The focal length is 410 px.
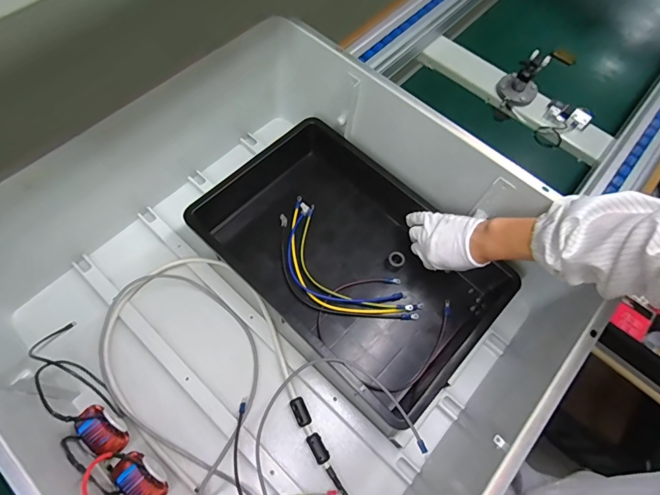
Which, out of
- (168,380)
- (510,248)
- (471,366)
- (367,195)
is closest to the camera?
(510,248)

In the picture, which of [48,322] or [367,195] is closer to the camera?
[48,322]

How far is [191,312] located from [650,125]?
3.640 ft

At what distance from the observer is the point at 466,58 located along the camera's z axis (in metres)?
1.16

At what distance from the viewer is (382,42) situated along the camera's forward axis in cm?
212.4

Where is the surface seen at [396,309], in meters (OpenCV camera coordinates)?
(0.104, 0.098, 0.640)

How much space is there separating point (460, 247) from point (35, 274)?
0.64 metres

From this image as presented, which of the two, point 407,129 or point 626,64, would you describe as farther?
point 626,64

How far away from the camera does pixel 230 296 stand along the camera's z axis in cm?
64.0

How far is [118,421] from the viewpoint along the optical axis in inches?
19.56

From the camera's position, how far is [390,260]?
661 mm

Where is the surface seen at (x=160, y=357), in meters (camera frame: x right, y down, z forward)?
(-0.249, 0.161, 0.585)

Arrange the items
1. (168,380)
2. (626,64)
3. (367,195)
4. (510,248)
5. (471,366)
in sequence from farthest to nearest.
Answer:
(626,64) > (367,195) > (471,366) > (168,380) > (510,248)

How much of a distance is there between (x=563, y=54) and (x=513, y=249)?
1.49 metres

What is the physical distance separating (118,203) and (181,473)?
1.433ft

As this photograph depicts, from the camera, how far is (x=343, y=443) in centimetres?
56.6

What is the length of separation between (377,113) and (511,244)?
0.28m

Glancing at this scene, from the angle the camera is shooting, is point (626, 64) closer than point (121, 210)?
No

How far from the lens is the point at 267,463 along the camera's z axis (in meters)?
0.55

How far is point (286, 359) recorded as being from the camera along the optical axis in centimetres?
60.4

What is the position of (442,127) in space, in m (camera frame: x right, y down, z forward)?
(0.154, -0.164, 0.565)

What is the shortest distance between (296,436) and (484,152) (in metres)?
0.46

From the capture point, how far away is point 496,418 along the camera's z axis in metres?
0.56
